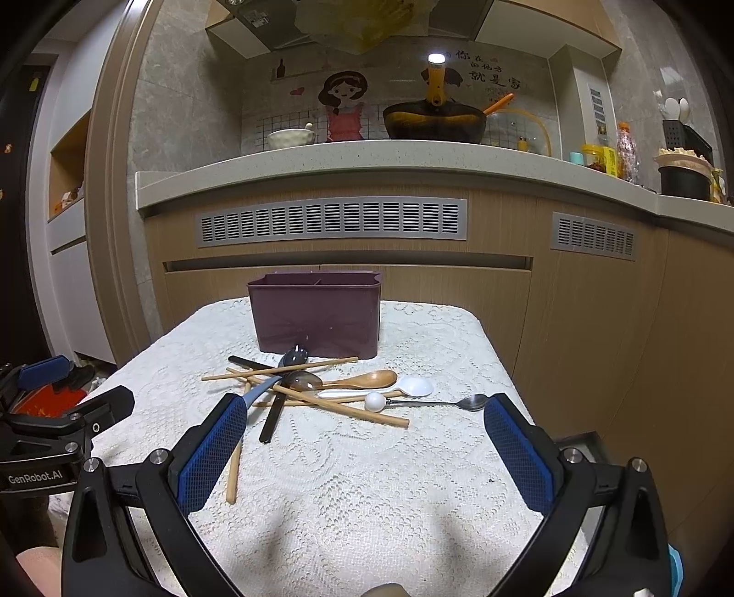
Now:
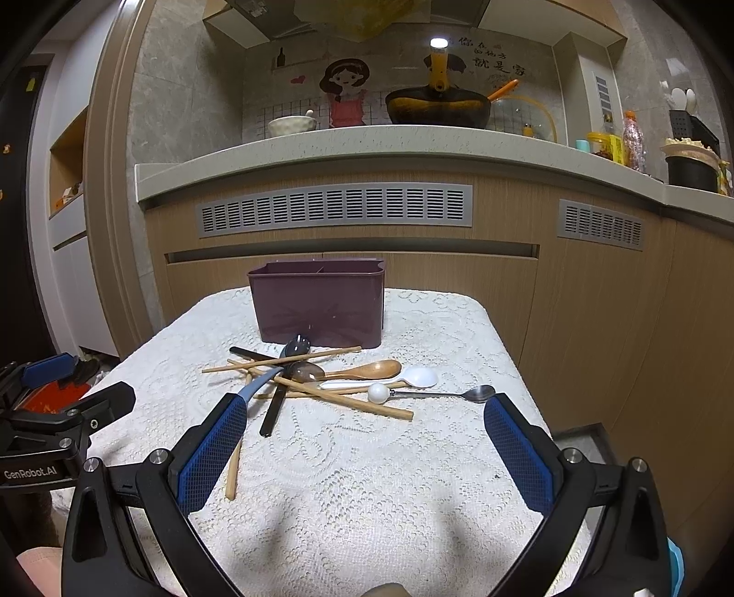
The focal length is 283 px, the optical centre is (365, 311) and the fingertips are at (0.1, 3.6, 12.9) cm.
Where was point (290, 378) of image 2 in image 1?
[289, 387]
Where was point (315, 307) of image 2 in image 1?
[312, 318]
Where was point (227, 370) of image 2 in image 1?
[226, 378]
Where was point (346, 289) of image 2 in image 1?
[343, 301]
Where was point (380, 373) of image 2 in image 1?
[376, 382]
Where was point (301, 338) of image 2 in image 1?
[299, 348]
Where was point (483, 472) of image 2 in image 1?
[478, 477]
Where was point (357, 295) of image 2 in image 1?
[354, 307]
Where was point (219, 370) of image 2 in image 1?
[218, 378]
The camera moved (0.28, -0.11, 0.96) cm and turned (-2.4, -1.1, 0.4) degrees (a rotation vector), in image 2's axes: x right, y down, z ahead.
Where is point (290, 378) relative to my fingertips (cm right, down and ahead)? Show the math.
In image 1: (289, 387)
Lens distortion: small
Without the rotation = (289, 387) rotated by (2.4, 1.1, -0.4) degrees = (296, 375)
Disparity in x = 296 - 290 = 6 px, too small to triangulate
Depth by eye ≈ 31.2 cm
Right of the camera ≈ -8.6 cm
Down from the camera ≈ 7.7 cm
From the fingertips = (right, down, depth) - fingertips = (-8.6, 7.7, 31.2) - (0.1, 3.6, 12.9) = (-8.7, 4.1, 18.3) cm
Between the fingers? no
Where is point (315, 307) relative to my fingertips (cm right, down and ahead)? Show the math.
In image 1: (312, 318)
Lens distortion: small
Without the rotation = (312, 318) rotated by (2.4, 1.1, -0.4) degrees = (318, 306)
Disparity in x = 318 - 315 = 3 px, too small to triangulate
Depth by eye ≈ 36.8 cm
Right of the camera = (x - centre x) * depth / focal length = (315 - 365) * 36.8 / 283 = -6.5 cm
Down from the camera = (y - centre y) * depth / focal length = (307 - 311) * 36.8 / 283 = -0.5 cm
From the fingertips = (right, down, depth) - fingertips = (-6.5, -0.5, 36.8) - (0.1, 3.6, 12.9) = (-6.6, -4.1, 23.9) cm
Between the fingers? no
